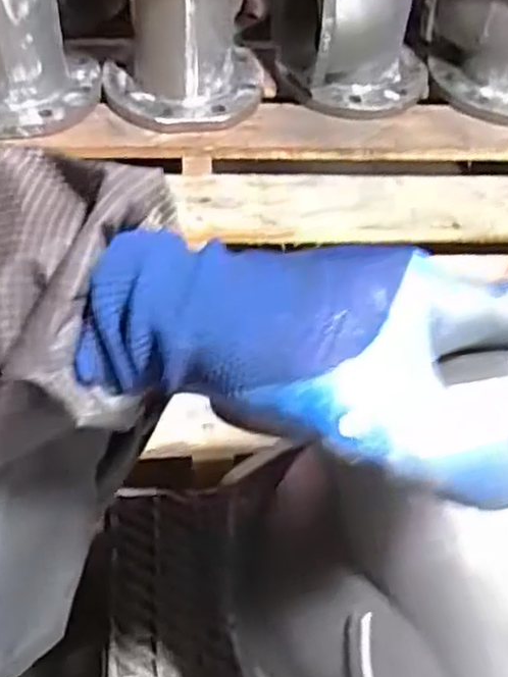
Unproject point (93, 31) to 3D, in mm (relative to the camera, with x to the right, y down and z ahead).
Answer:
(-236, -451, 1068)

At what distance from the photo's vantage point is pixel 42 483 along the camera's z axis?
0.33 m

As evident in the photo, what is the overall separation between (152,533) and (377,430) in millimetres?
343

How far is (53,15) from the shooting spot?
90.7 centimetres

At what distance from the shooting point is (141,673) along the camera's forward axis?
477 mm

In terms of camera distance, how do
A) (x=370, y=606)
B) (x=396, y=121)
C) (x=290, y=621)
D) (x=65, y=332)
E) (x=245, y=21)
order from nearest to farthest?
1. (x=65, y=332)
2. (x=370, y=606)
3. (x=290, y=621)
4. (x=396, y=121)
5. (x=245, y=21)

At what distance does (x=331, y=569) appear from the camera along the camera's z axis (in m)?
0.34

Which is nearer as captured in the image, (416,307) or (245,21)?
(416,307)

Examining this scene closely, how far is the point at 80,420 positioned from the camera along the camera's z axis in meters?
0.25

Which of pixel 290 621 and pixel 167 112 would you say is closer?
pixel 290 621

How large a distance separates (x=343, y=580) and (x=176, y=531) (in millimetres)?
219

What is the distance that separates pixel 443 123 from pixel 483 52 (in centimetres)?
10.8

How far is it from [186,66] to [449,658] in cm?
76.3

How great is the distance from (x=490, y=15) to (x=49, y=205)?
0.85m

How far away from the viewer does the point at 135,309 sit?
0.775ft

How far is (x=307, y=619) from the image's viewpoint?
345 mm

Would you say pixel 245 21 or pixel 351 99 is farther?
pixel 245 21

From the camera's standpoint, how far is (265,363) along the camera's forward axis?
23.1 centimetres

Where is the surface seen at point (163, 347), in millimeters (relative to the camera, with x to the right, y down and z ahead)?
(-28, 2, 233)

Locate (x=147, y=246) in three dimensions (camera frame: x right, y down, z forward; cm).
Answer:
(-3.5, -3.1, 24.6)

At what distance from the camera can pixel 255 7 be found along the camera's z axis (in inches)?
42.34

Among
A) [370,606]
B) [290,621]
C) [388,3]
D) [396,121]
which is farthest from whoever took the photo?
[396,121]
